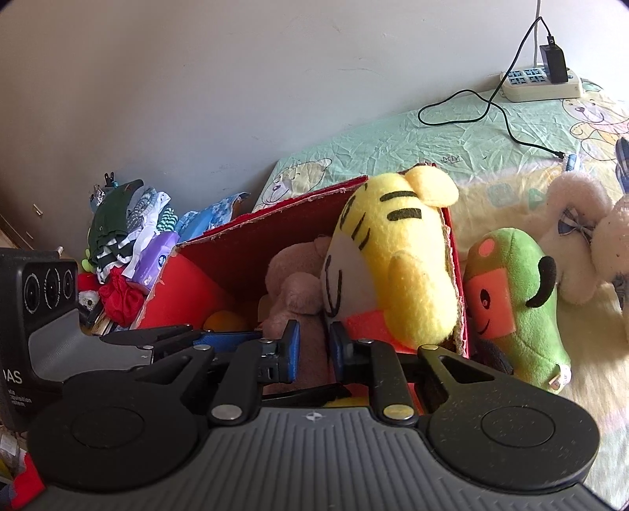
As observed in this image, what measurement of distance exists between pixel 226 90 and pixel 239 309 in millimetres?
501

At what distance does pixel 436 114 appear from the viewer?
1.575 feet

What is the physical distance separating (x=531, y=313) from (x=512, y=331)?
17 millimetres

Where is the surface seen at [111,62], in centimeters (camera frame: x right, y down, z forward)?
(-54.1, -51.0, 50.6)

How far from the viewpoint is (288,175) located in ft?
1.944

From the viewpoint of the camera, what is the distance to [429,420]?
5.3cm

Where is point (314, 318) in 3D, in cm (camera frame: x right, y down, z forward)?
(0.0, 4.0, 18.0)

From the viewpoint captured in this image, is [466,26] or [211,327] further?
[466,26]

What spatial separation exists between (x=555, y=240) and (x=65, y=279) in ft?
1.198

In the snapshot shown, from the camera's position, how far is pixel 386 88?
516mm

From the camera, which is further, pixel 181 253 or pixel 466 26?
pixel 466 26

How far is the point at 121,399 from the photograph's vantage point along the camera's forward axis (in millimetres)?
51

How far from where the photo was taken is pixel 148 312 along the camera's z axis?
0.271 meters

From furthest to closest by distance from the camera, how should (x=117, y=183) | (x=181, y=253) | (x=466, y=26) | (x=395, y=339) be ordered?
(x=117, y=183), (x=466, y=26), (x=181, y=253), (x=395, y=339)

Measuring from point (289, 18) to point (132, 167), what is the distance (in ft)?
2.217

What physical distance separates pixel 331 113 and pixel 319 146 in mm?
80

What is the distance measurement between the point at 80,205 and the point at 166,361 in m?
1.396

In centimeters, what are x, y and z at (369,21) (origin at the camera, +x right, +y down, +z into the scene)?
(10.1, -43.6, 41.3)

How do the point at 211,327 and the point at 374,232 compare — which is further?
the point at 211,327

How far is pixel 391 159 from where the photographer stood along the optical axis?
0.458 metres

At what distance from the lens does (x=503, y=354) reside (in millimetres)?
151

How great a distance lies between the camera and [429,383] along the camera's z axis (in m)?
0.073

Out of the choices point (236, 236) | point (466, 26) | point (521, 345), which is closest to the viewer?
point (521, 345)
